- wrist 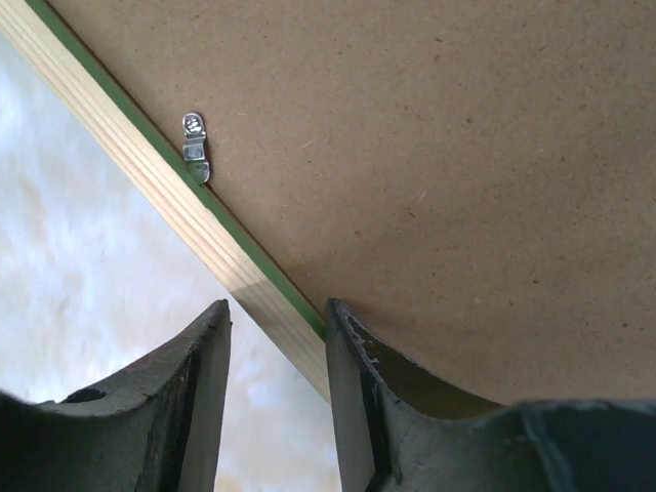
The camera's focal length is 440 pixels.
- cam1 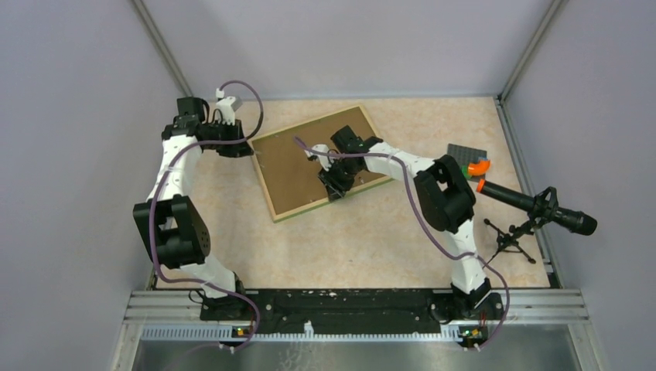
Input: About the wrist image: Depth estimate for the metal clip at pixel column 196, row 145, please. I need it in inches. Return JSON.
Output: {"result_in": 5.9}
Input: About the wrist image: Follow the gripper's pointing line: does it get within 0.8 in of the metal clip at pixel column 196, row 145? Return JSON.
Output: {"result": false}
